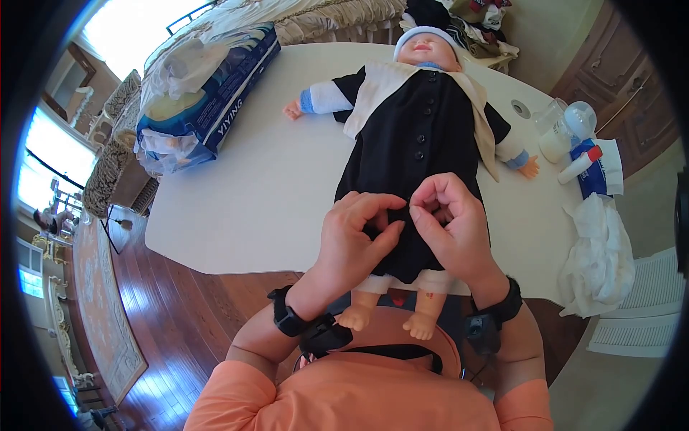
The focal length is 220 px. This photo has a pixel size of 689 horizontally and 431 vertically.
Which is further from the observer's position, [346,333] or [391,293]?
[391,293]

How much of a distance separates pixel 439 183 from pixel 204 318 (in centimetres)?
135.3

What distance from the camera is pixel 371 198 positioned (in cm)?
20.0

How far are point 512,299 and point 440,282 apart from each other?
0.09 metres

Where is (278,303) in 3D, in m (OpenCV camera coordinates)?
(-0.086, 0.091, 0.227)

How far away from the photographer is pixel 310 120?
0.36 m

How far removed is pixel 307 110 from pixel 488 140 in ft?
0.98

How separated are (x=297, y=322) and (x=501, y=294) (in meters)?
0.22

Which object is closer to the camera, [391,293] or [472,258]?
[472,258]

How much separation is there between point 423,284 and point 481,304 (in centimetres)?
7.6

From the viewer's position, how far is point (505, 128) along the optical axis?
27.8 cm

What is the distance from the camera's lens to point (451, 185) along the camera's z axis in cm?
17.8

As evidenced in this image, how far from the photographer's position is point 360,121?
31.4 centimetres

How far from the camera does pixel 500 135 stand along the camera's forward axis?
277 millimetres

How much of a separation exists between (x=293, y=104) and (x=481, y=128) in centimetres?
31.2

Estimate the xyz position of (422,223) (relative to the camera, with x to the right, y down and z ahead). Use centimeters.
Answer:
(6.2, 0.0, 19.7)

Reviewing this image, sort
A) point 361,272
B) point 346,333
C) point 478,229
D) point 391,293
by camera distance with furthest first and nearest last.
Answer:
point 391,293
point 346,333
point 361,272
point 478,229

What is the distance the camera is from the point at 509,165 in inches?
11.88

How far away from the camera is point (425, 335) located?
0.22 m

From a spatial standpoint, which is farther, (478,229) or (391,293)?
(391,293)

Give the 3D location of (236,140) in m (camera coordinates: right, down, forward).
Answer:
(-0.220, -0.152, 0.347)

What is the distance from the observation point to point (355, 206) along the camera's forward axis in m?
0.20

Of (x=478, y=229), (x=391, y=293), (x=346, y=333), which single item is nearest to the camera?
(x=478, y=229)
